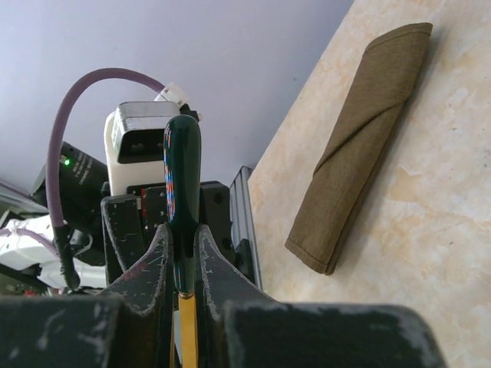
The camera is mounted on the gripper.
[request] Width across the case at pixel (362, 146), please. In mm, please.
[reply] Approx. 60 mm
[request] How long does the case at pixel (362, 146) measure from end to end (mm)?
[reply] Approx. 248 mm
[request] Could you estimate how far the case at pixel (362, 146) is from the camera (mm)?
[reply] Approx. 320 mm
